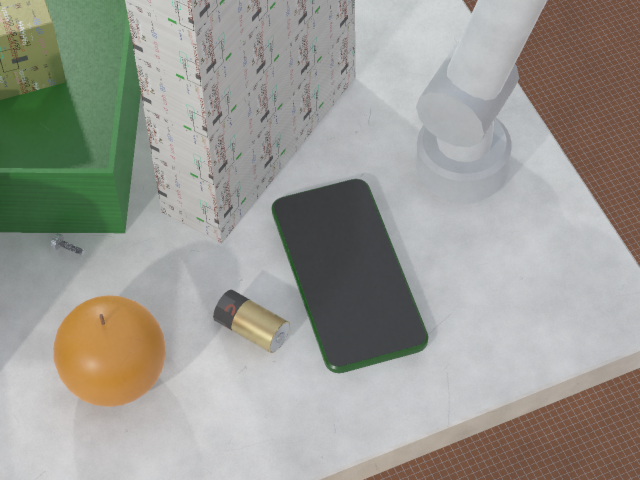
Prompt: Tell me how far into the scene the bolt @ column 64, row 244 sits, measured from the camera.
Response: 1.28m.

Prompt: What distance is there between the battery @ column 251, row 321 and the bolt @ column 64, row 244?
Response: 0.17m.

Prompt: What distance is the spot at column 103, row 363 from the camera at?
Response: 1.15m.

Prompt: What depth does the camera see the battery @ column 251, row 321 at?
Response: 1.21m.

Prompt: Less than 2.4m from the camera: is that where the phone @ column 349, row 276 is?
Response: Yes.

